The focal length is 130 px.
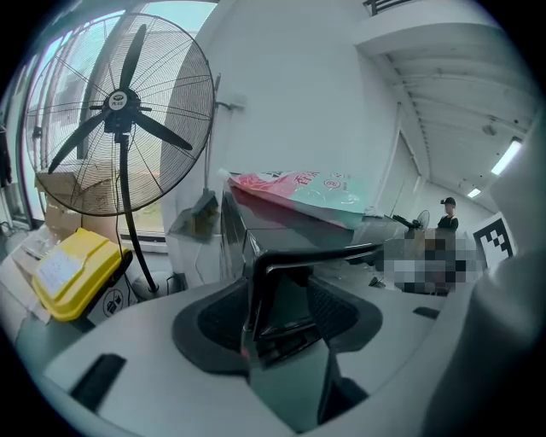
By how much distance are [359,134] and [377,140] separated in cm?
41.3

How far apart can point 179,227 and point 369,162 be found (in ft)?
5.936

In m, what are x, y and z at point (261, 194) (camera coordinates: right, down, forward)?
(-0.020, -0.037, 0.206)

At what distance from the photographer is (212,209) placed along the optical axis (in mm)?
704

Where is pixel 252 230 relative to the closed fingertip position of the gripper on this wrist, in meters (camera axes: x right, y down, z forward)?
(-0.026, -0.041, 0.001)

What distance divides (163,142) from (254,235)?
60.1 centimetres

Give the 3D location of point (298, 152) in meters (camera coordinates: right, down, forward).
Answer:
(0.165, -0.443, 0.824)

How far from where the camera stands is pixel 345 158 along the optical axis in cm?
101.6

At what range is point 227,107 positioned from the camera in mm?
548

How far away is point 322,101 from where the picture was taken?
0.710 meters

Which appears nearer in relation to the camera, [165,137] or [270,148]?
[165,137]

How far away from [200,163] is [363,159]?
1448 mm

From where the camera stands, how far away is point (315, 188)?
17.4 cm

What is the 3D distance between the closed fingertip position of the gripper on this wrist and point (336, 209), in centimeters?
10.2

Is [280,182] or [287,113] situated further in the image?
[287,113]

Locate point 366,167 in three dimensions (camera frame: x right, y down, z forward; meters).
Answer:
(1.022, -0.544, 1.201)

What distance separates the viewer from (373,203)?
158.1 cm

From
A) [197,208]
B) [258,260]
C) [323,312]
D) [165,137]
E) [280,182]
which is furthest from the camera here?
[197,208]

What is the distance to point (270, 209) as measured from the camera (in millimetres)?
155

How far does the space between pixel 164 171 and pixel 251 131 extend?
501 mm

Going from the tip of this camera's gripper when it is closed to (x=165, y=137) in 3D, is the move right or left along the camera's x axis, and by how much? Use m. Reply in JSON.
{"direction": "left", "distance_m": 0.424}

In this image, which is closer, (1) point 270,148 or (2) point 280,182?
(2) point 280,182

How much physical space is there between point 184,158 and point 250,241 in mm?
574

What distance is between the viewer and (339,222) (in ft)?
0.538

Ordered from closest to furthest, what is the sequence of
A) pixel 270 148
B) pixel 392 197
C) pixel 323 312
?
pixel 323 312, pixel 270 148, pixel 392 197

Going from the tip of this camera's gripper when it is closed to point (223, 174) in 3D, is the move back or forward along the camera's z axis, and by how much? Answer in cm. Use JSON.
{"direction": "forward", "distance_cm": 11.4}

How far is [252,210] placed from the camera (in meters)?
0.143
